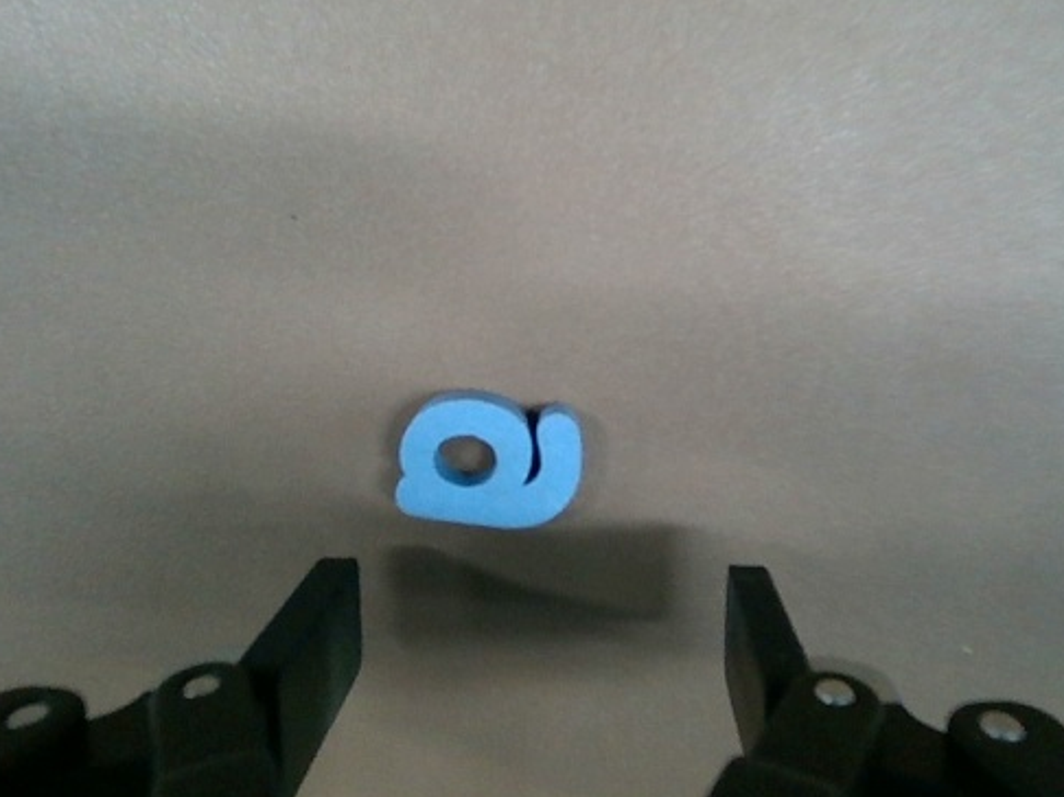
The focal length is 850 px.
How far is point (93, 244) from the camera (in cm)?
15.1
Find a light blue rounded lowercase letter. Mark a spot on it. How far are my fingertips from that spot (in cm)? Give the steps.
Where the fingertips would meet: at (542, 623), depth ≈ 16.4 cm
Light blue rounded lowercase letter: at (528, 484), depth ≈ 15.5 cm
Ahead = object depth - fingertip depth = 15.5 - 16.4 = -0.9 cm
Right of the fingertips ≈ -0.2 cm
Down from the fingertips ≈ -2.9 cm
Straight-line distance = √(ahead² + right² + down²) = √((-0.9)² + (-0.2)² + (-2.9)²) = 3.0 cm
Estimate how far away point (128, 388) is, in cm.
15.5
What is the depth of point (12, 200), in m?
0.149
